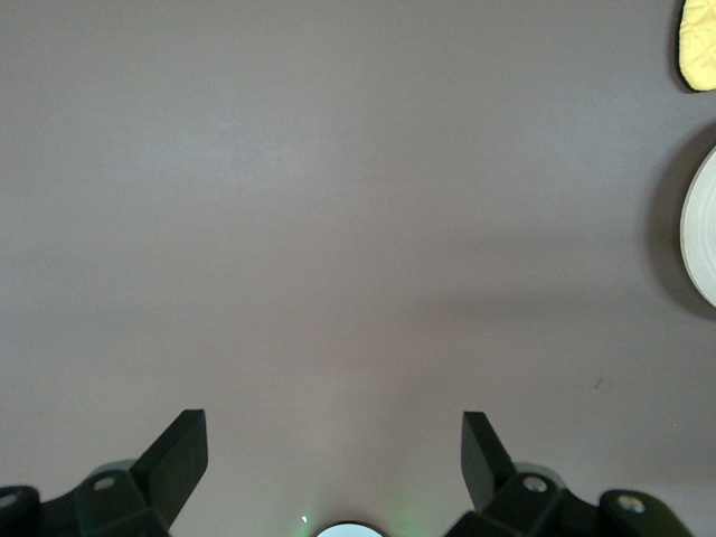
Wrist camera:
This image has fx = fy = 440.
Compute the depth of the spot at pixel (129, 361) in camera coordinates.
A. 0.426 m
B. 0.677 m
B

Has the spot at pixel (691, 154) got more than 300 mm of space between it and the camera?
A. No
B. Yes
B

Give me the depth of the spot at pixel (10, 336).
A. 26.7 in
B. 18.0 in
A

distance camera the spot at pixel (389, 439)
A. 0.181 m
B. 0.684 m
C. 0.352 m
B

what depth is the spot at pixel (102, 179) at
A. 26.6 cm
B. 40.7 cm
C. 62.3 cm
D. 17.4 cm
C

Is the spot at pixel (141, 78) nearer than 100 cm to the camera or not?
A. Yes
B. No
A

